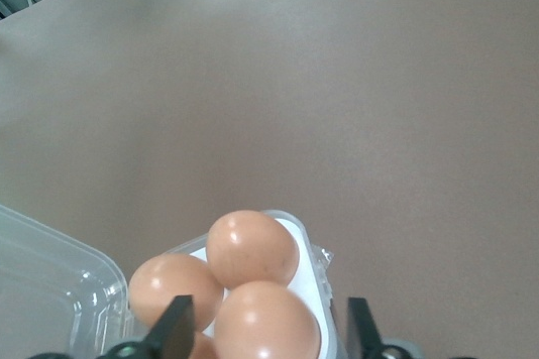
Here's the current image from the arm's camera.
Estimate the gripper-frame move that brings the fingertips to the lid located at (33, 270). Give it in millimetres. Use signs: + is right and down and forward.
[-125, -10, 37]

